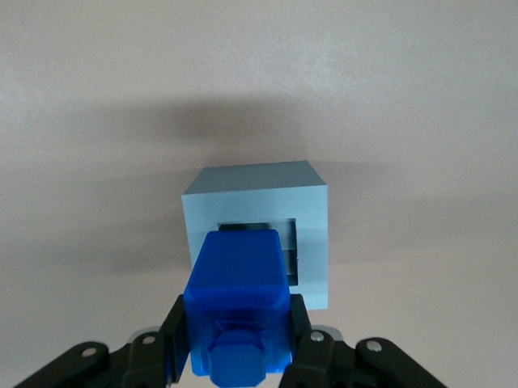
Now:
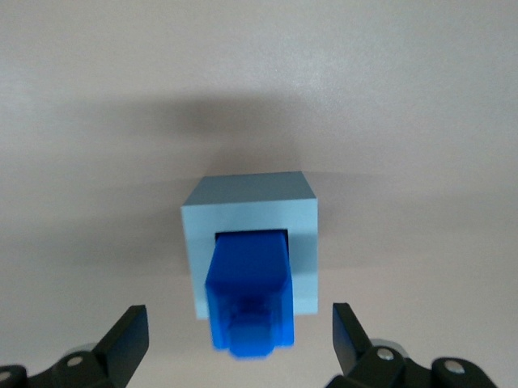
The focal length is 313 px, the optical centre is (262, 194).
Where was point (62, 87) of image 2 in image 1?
[55, 74]
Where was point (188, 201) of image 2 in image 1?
[189, 190]
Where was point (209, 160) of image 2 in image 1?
[210, 150]
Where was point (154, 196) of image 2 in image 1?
[153, 188]
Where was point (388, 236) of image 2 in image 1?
[399, 229]
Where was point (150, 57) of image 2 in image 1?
[147, 41]
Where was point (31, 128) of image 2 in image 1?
[24, 119]
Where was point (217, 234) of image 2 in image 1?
[219, 227]
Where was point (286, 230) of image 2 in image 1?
[293, 221]
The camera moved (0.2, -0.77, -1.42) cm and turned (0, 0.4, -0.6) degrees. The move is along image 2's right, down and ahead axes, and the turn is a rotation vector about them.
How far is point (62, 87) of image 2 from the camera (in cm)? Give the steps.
In image 1: (55, 74)
Lens distortion: small
Without the rotation = (55, 74) rotated by (0, -0.4, 0.6) degrees = (53, 71)
Disparity in y = 71 - 87 = -16 px
Pixels from centre = 71 - 194 = -123 px
Depth = (focal length * move down - pixels from centre * move ahead) / disparity = (313 * (-0.77) - (-123) * (-1.42)) / (-16) = (-241.01 - 174.66) / (-16) = -415.67 / (-16) = 26.0 cm
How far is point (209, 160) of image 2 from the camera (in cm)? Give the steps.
In image 1: (210, 150)
Lens distortion: small
Without the rotation = (210, 150) rotated by (0, -0.4, 0.6) degrees = (208, 149)
Disparity in y = 149 - 160 = -11 px
Pixels from centre = 149 - 194 = -45 px
Depth = (focal length * move down - pixels from centre * move ahead) / disparity = (313 * (-0.77) - (-45) * (-1.42)) / (-11) = (-241.01 - 63.9) / (-11) = -304.91 / (-11) = 27.7 cm
